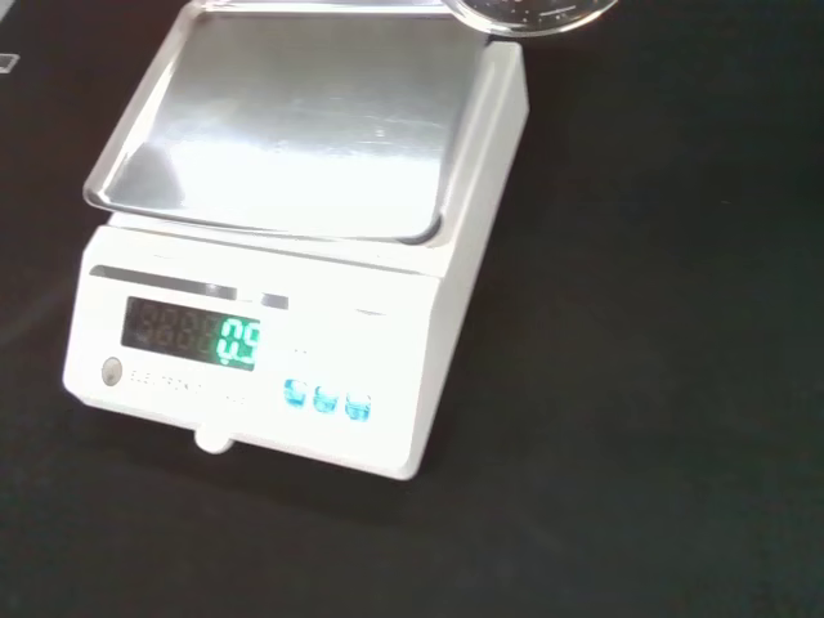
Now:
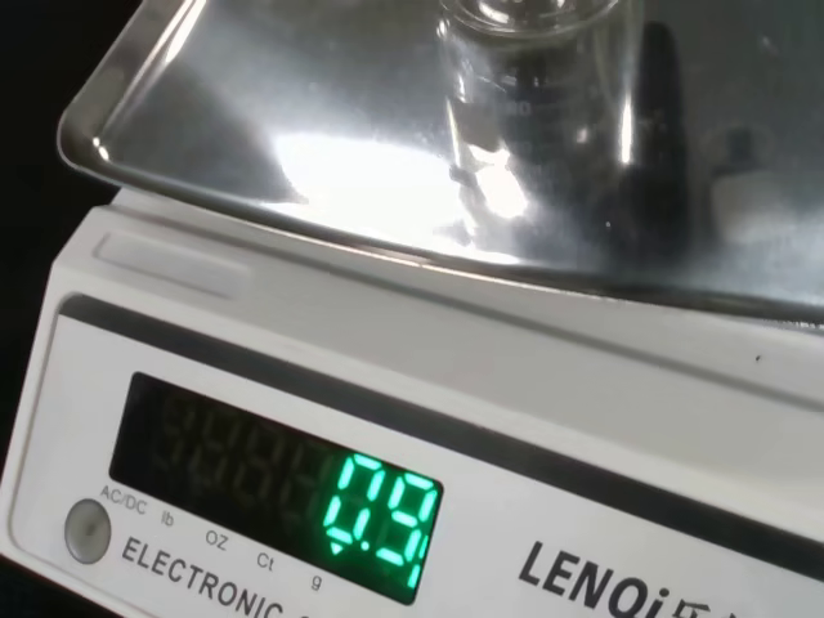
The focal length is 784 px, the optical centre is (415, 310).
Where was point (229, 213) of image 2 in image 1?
[164, 219]
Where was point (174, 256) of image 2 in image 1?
[141, 243]
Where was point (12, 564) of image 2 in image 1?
[71, 404]
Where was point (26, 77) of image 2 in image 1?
[40, 162]
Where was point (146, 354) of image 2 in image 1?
[132, 287]
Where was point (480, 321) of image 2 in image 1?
[276, 255]
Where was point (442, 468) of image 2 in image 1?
[262, 315]
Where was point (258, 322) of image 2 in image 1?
[181, 266]
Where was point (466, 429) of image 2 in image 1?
[271, 298]
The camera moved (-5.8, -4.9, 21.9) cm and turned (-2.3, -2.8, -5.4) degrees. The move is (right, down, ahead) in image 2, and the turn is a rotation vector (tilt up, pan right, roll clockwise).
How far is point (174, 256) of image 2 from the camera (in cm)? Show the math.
In image 1: (141, 243)
Lens distortion: small
With the camera's turn undone = (141, 243) rotated by (2.3, 2.8, 5.4) degrees = (191, 189)
Shift in y = 189 - 256 = -67 px
Pixels from centre = 189 - 310 = -121 px
Depth = (focal length * move down - pixels from centre * move ahead) / shift = (784 * (-4.9) - (-121) * 21.9) / (-67) = (-3841.6 - (-2649.9)) / (-67) = -1191.7 / (-67) = 17.8 cm
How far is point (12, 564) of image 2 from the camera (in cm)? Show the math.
In image 1: (71, 404)
Lens distortion: small
With the camera's turn undone = (71, 404) rotated by (2.3, 2.8, 5.4) degrees = (111, 340)
Shift in y = 340 - 564 = -224 px
Pixels from centre = 340 - 310 = 30 px
Depth = (focal length * move down - pixels from centre * move ahead) / shift = (784 * (-4.9) - 30 * 21.9) / (-224) = (-3841.6 - 657) / (-224) = -4498.6 / (-224) = 20.1 cm
